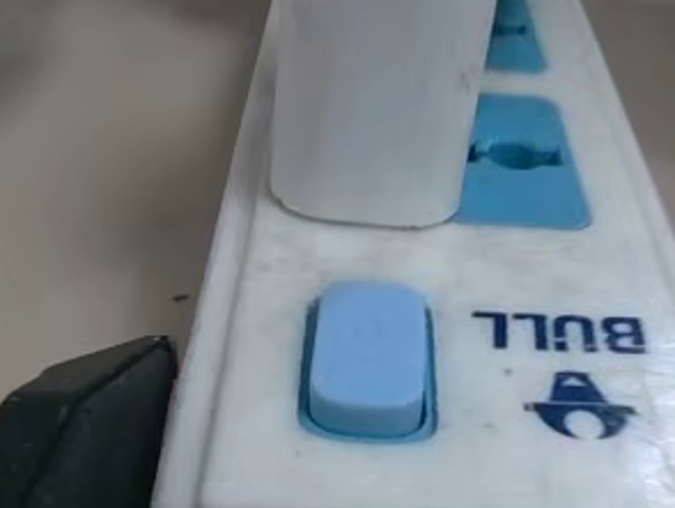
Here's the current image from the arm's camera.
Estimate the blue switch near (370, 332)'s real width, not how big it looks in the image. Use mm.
12 millimetres.
